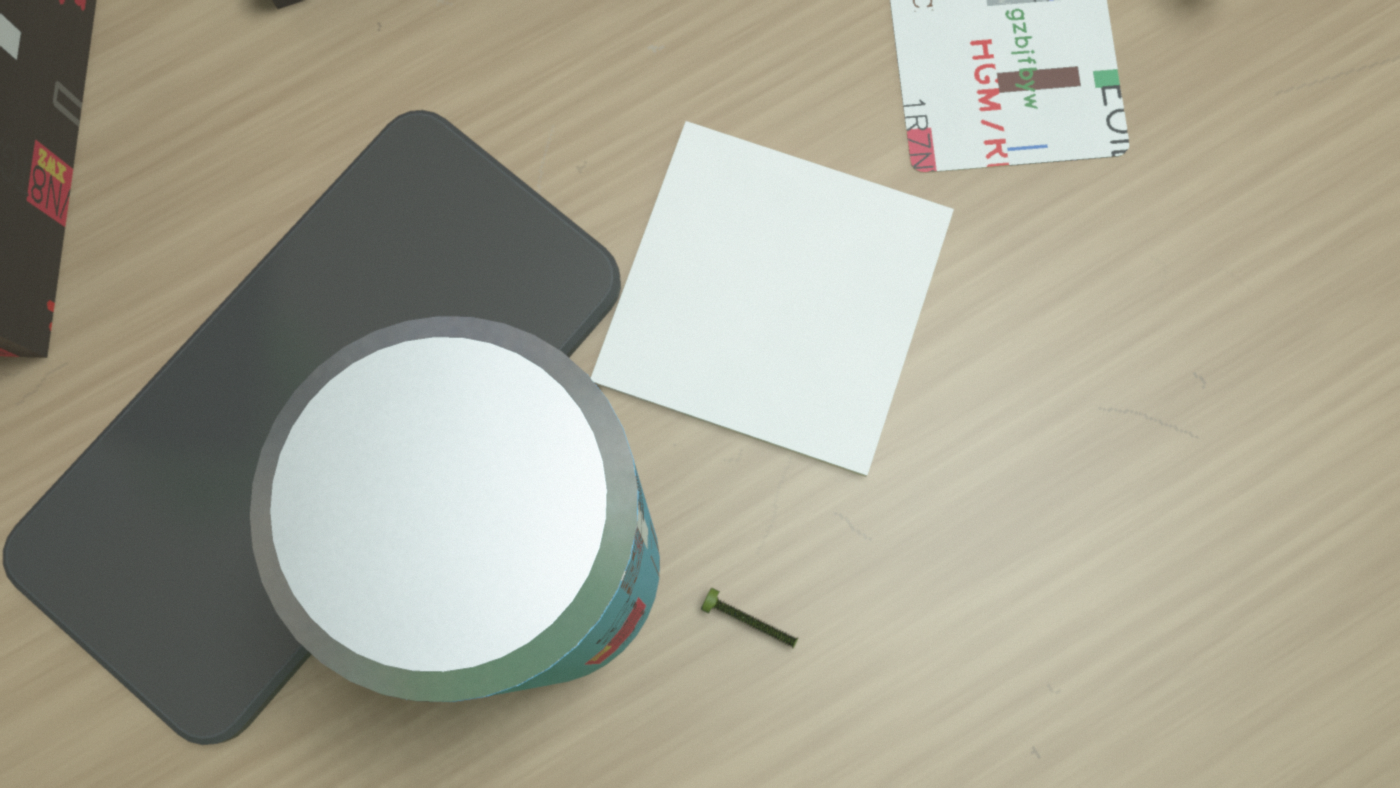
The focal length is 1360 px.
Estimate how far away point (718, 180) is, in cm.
32.9
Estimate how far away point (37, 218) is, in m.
0.314
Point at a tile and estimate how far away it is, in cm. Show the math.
Position in the image: (773, 298)
Edge pixels: (637, 252), (909, 342)
Apparent size = √((909 − 637)² + (342 − 252)²) = 287 px
True size ≈ 6.8 cm
Distance = focal length × true size ÷ apparent size = 1360 × 6.8 ÷ 287 = 32.2 cm
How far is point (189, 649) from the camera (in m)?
0.302
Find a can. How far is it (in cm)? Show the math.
Position in the image: (453, 515)
Edge pixels: (252, 544), (637, 474)
Apparent size = √((637 − 252)² + (544 − 474)²) = 391 px
True size ≈ 5.3 cm
Distance = focal length × true size ÷ apparent size = 1360 × 5.3 ÷ 391 = 18.4 cm
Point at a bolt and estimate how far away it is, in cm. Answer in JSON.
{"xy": [746, 618], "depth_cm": 30.7}
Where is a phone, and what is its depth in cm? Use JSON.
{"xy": [208, 413], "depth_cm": 31.2}
